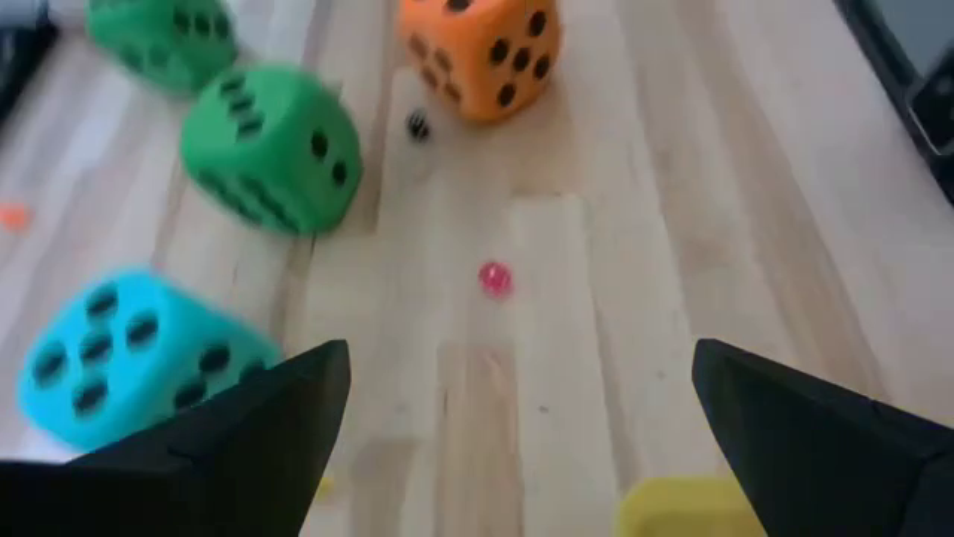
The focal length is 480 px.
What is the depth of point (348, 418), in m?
0.262
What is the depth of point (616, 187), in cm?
29.5
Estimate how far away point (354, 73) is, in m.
0.399
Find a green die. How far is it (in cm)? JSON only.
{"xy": [270, 134], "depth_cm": 26.4}
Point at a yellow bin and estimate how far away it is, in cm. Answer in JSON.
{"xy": [696, 506], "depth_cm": 21.0}
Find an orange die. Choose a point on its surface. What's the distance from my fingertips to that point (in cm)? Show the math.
Where the fingertips would meet: at (526, 357), depth ~ 11.0 cm
Orange die: at (482, 44), depth ~ 28.2 cm
Ahead = object depth - fingertip depth = 28.2 - 11.0 = 17.2 cm
Right of the fingertips ~ -1.0 cm
Down from the fingertips ~ -15.3 cm
Straight-line distance = sqrt(ahead**2 + right**2 + down**2) = sqrt(17.2**2 + (-1.0)**2 + (-15.3)**2) = 23.0 cm
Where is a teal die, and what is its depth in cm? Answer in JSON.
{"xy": [140, 351], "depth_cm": 21.3}
